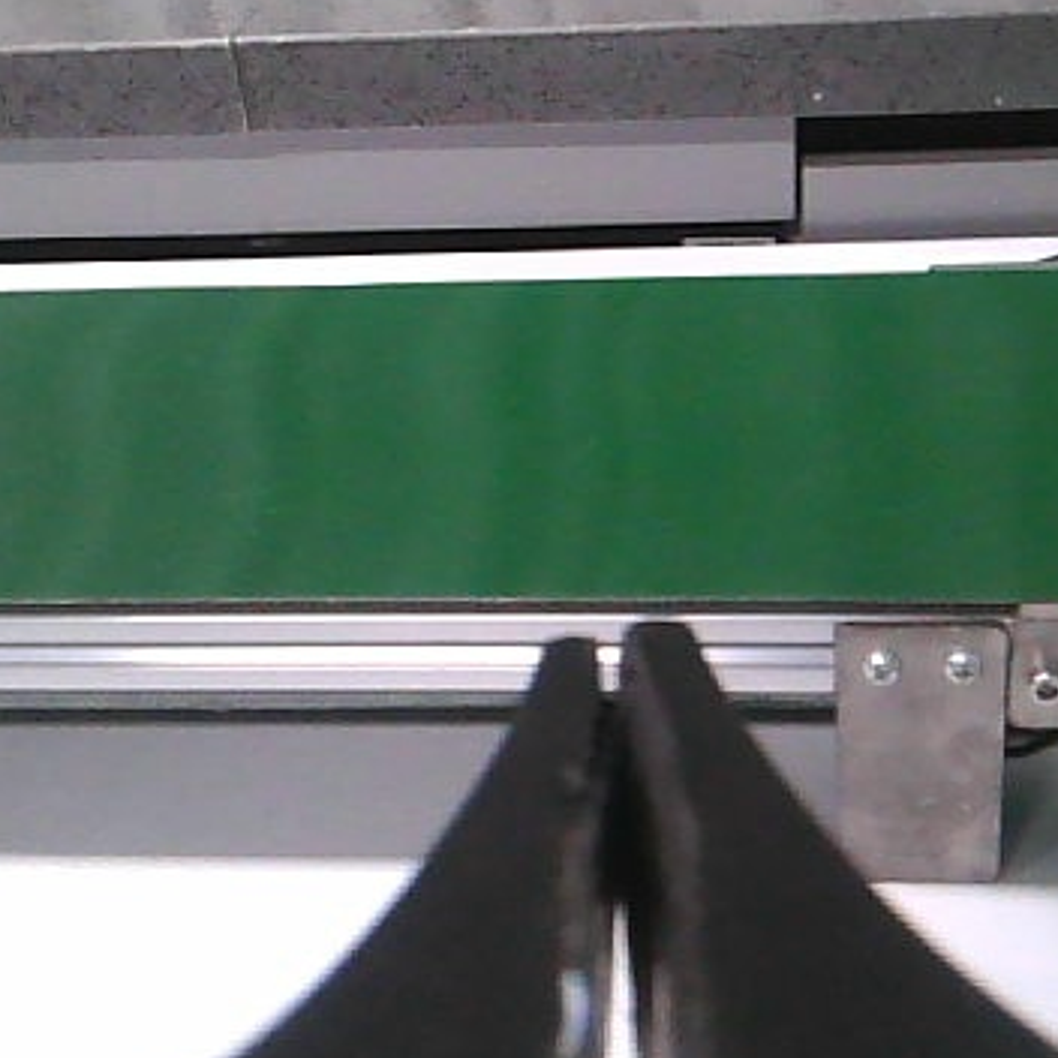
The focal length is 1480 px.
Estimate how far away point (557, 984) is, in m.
0.07
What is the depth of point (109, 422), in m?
0.37
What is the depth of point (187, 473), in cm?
35.1
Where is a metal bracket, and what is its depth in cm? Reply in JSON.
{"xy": [918, 686], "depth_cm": 29.6}
